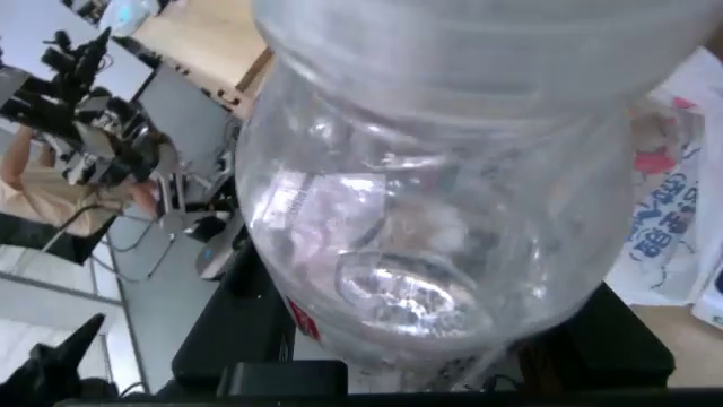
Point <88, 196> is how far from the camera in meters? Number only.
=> 1.76
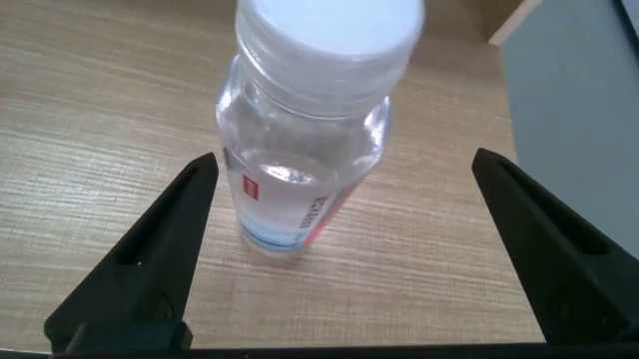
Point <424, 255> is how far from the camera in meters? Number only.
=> 0.26
